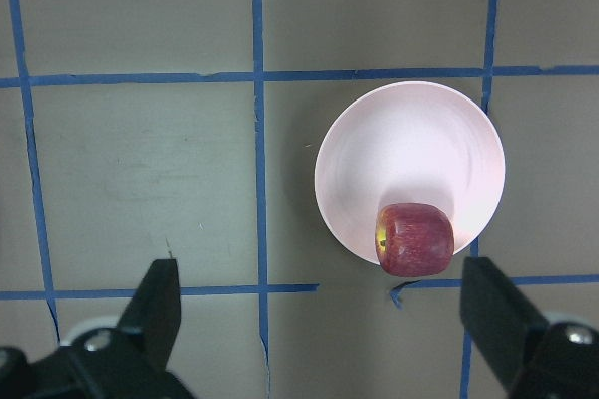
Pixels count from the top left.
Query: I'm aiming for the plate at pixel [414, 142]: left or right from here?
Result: Relative to my fingers, the plate is on my right.
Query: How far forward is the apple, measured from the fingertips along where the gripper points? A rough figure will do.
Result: Moving straight along its axis, the tool tip reaches the level of the apple after 27 cm.
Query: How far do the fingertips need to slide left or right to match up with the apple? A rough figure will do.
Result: Relative to the jaws, the side-to-side position of the apple is 10 cm to the right.
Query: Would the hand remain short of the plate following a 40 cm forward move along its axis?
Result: no
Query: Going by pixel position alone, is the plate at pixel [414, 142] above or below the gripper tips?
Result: The plate at pixel [414, 142] appears above the gripper tips in the image.
